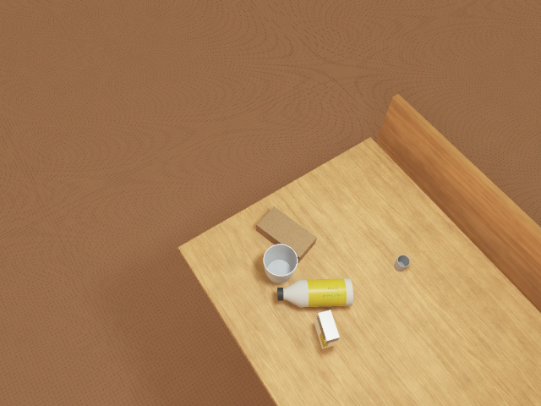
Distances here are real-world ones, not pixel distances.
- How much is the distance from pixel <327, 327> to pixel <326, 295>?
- About 80 millimetres.
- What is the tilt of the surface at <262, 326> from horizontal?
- About 0°.
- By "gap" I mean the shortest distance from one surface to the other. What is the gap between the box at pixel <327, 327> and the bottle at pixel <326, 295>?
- About 22 millimetres.
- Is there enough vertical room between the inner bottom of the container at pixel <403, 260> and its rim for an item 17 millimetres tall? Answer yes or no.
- Yes.
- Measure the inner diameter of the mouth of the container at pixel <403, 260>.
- About 28 millimetres.
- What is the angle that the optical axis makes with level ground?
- About 61°.
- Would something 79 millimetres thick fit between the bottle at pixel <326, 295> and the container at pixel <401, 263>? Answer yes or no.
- Yes.
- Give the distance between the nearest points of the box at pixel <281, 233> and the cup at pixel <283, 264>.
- About 10 millimetres.
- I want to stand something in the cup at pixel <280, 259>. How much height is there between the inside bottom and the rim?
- About 71 millimetres.
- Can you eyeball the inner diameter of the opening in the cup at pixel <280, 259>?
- About 75 millimetres.
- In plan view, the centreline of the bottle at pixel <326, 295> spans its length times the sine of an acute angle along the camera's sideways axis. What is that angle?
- About 85°.
